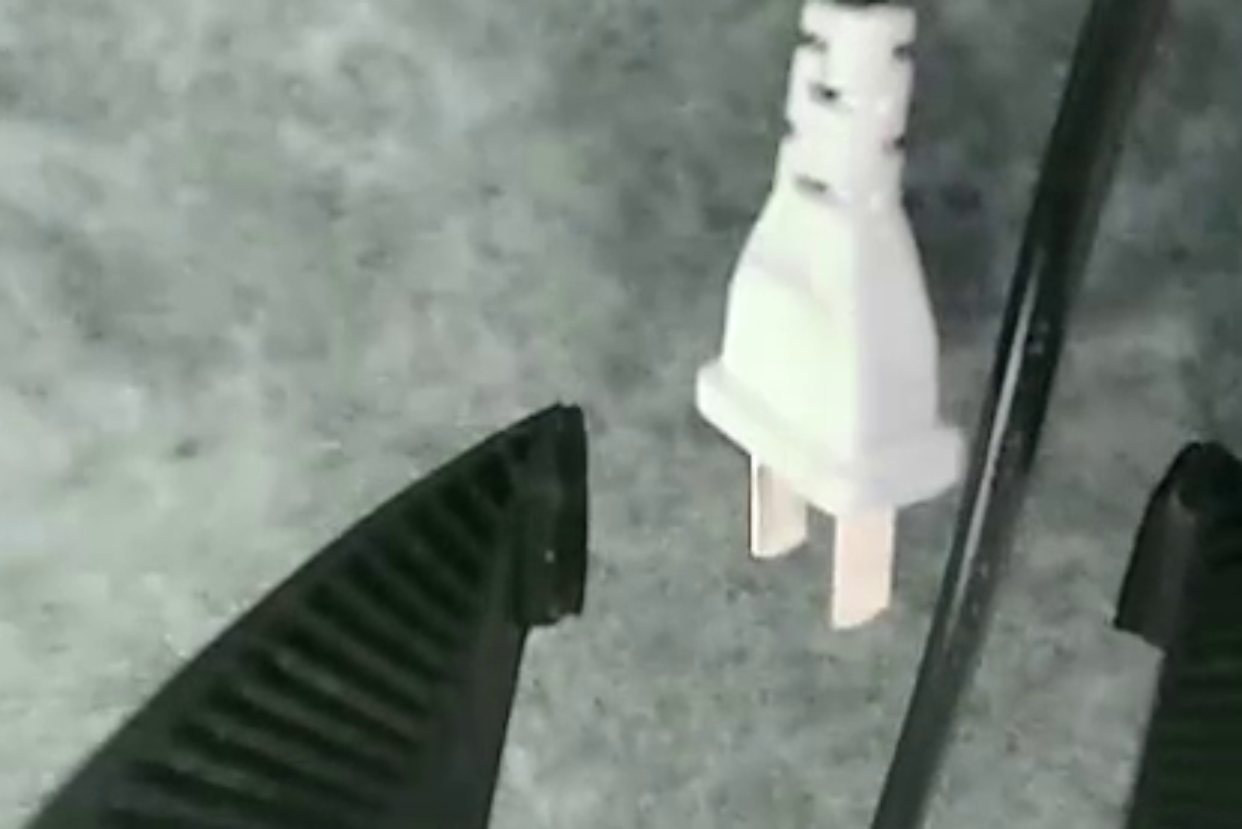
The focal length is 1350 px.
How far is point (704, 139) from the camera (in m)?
0.12
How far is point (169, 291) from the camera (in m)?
0.12
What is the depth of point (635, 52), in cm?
11.3
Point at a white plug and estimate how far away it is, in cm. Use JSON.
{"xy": [818, 387], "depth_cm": 11.1}
